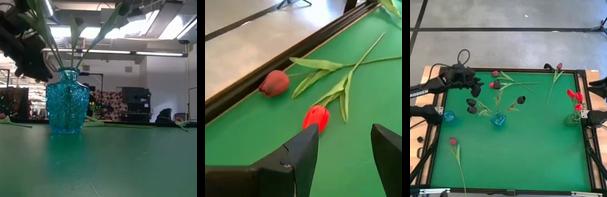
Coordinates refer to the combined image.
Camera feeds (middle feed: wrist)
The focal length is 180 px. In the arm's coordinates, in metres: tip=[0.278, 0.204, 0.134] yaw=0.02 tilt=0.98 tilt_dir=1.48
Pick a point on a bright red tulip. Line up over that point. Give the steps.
Bright red tulip: at (317, 118)
Where the gripper would land: (321, 180)
Error right in the image ≈ -0.012 m
Error up in the image ≈ 0.073 m
Image right, in the arm's axes = (cos(yaw), sin(yaw)) = (cos(0.02), sin(0.02)) = (1.000, 0.020)
Image up, in the arm's axes = (-sin(yaw), cos(yaw)) = (-0.020, 1.000)
Move = error right * image right + error up * image up = -0.012 * (1.000, 0.020) + 0.073 * (-0.020, 1.000) = (-0.013, 0.073) m
Target = tip + move = (0.278, 0.204) + (-0.013, 0.073) = (0.265, 0.277) m
Distance to move = sqrt((-0.013)^2 + 0.073^2) = 0.074 m
Lined up already (within 0.02 m)? 0.074 >= 0.02, so no
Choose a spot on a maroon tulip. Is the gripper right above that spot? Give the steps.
Maroon tulip: at (274, 82)
Where the gripper would land: (321, 180)
Error right in the image ≈ -0.077 m
Error up in the image ≈ 0.125 m
Image right, in the arm's axes = (cos(yaw), sin(yaw)) = (cos(0.02), sin(0.02)) = (1.000, 0.020)
Image up, in the arm's axes = (-sin(yaw), cos(yaw)) = (-0.020, 1.000)
Move = error right * image right + error up * image up = -0.077 * (1.000, 0.020) + 0.125 * (-0.020, 1.000) = (-0.080, 0.123) m
Target = tip + move = (0.278, 0.204) + (-0.080, 0.123) = (0.198, 0.327) m
Distance to move = sqrt((-0.080)^2 + 0.123^2) = 0.147 m
Lined up (within 0.02 m)? 0.147 >= 0.02, so no
